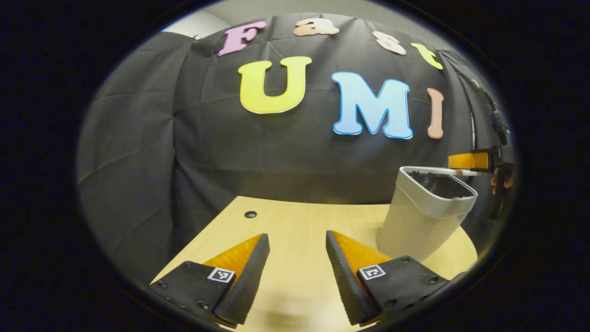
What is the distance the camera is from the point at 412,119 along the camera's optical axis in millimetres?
457

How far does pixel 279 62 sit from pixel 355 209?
0.851m

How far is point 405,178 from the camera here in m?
0.297

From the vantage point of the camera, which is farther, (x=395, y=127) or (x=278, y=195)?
(x=278, y=195)

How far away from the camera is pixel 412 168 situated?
333 mm

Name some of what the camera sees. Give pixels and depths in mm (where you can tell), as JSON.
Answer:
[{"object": "wooden table", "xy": [295, 216], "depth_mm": 586}, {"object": "grey desktop bin", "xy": [421, 216]}]

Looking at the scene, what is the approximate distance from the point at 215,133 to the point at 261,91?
1.082 feet

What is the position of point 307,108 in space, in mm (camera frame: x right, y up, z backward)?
(48, 287, -557)

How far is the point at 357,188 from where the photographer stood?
2.089 feet

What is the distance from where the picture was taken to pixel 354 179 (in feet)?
2.046

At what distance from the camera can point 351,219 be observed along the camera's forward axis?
55.9 centimetres

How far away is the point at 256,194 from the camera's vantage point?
72.7 cm

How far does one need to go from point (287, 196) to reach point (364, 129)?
19.42 inches

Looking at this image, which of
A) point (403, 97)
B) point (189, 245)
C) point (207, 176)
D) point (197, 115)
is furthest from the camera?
point (207, 176)

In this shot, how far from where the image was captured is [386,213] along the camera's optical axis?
56.6 cm

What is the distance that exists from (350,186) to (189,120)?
95.7cm

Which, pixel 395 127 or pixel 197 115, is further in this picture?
pixel 197 115

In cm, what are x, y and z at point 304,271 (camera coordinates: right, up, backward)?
(2.4, -32.3, -32.0)
